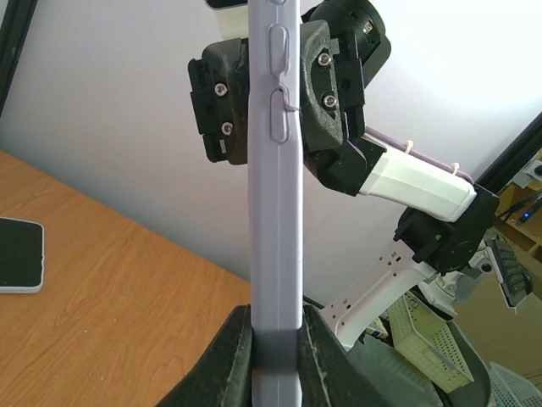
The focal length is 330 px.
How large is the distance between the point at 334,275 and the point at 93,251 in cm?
56.9

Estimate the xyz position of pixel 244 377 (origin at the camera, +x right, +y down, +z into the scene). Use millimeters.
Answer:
(-4, 32, 61)

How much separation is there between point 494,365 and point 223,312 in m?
1.313

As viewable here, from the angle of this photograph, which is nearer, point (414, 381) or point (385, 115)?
point (385, 115)

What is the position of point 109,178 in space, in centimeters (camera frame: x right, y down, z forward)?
(-36.8, -6.0, 76.6)

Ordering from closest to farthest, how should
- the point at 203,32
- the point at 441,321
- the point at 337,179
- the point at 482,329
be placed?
1. the point at 337,179
2. the point at 203,32
3. the point at 441,321
4. the point at 482,329

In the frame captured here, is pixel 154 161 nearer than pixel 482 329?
Yes

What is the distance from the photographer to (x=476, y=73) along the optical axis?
26.21 inches

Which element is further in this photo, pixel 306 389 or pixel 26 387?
pixel 26 387

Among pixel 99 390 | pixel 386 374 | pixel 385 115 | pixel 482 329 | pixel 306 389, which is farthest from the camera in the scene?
pixel 482 329

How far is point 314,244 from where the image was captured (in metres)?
0.831

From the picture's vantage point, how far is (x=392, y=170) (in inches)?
13.23

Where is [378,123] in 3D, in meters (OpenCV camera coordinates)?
(0.234, -0.173, 0.705)

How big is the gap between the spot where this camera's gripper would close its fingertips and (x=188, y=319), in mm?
555

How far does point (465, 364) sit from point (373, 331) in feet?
0.896

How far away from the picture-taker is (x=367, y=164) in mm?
315

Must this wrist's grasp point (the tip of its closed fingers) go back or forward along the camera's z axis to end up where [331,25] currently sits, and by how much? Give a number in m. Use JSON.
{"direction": "forward", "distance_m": 0.160}

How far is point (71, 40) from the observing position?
660mm

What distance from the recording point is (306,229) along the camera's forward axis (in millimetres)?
815

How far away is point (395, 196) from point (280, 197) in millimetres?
315

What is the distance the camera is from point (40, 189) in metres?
0.656

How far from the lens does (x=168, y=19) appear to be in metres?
0.646

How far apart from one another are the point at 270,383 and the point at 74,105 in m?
0.798

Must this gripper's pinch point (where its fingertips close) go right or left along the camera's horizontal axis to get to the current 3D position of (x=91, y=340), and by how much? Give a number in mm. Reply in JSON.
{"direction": "left", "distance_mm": 253}

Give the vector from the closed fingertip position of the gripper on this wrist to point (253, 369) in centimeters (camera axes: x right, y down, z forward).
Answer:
(-0.5, 0.3, -1.9)

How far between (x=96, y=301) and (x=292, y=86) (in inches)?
22.03

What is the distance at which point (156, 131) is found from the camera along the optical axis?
0.728 metres
